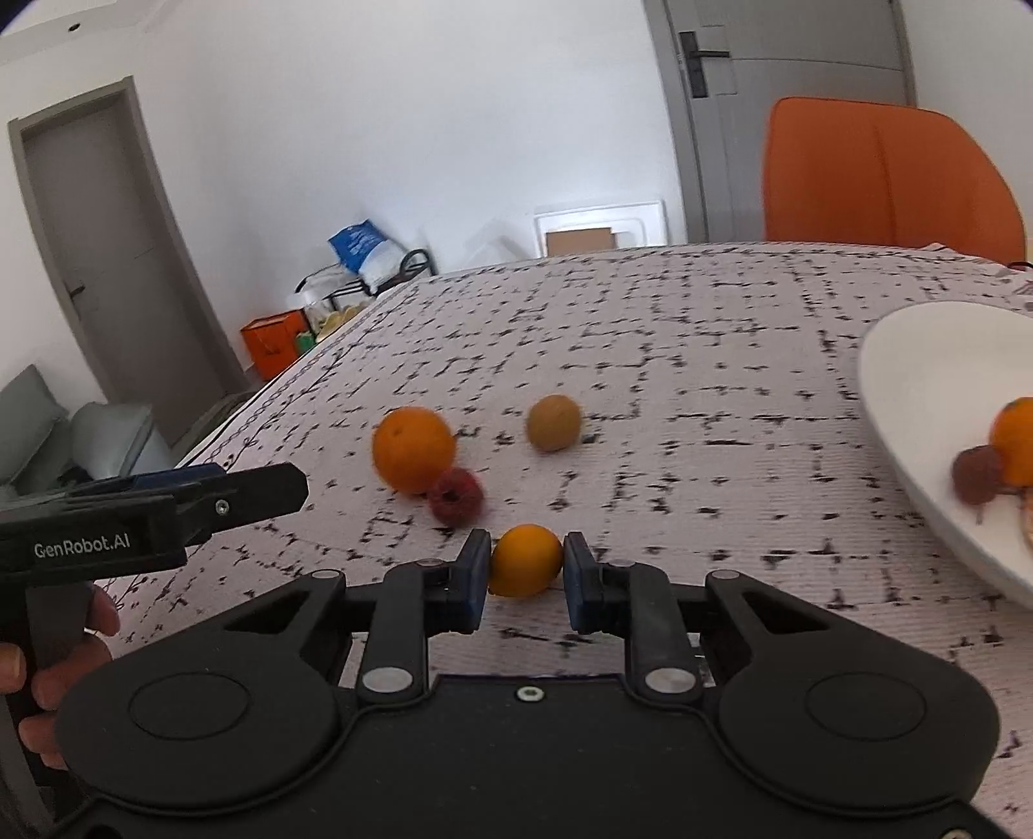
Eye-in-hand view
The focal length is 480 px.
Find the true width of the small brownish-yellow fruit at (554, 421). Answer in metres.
0.026 metres
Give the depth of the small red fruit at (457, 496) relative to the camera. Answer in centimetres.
19.5 centimetres
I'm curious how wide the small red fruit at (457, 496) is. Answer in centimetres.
2.2 centimetres
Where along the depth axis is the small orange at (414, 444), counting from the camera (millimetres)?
211 millimetres
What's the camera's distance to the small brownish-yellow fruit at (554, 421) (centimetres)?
21.9 centimetres
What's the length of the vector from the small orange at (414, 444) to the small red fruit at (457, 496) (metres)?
0.034 metres
